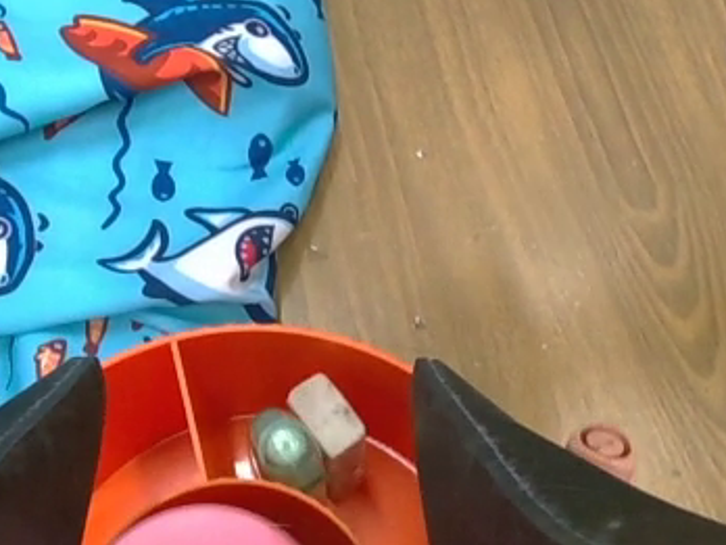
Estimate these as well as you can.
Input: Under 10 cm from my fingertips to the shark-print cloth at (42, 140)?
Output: No.
